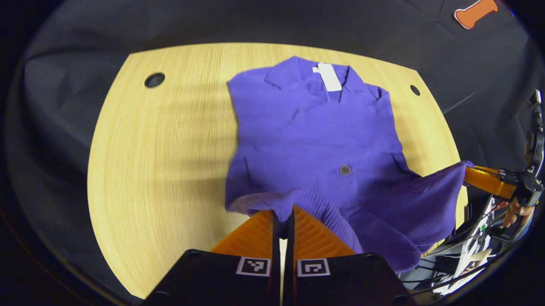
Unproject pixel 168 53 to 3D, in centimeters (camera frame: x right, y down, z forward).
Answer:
(-32.0, -32.6, 40.9)

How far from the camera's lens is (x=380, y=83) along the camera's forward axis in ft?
1.608

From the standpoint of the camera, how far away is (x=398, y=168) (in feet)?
1.247

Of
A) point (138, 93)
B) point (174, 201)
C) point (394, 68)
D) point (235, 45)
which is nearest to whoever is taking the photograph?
point (174, 201)

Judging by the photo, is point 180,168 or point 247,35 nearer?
point 180,168

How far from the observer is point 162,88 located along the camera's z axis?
37.4 cm

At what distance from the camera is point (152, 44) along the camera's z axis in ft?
1.092

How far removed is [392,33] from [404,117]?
297 mm

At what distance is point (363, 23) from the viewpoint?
319 millimetres

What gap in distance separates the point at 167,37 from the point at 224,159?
396 millimetres

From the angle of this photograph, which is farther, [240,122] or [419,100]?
[419,100]

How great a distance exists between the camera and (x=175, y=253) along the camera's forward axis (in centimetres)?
25.6

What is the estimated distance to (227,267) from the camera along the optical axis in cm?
6.7

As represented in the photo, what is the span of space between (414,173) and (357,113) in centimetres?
23.8

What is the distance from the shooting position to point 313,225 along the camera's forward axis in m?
0.117

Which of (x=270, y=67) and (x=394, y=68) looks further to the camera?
(x=394, y=68)

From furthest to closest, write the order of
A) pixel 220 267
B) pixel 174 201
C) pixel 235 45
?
pixel 235 45 > pixel 174 201 > pixel 220 267

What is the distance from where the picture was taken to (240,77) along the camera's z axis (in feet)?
1.312

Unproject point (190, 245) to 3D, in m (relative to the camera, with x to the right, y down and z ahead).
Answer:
(-0.148, 0.192, 0.268)

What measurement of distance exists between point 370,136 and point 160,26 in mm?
609

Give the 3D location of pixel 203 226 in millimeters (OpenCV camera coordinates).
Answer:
(-122, 149, 286)

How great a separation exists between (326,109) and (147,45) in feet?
1.735

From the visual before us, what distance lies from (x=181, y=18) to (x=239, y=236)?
1.572 feet
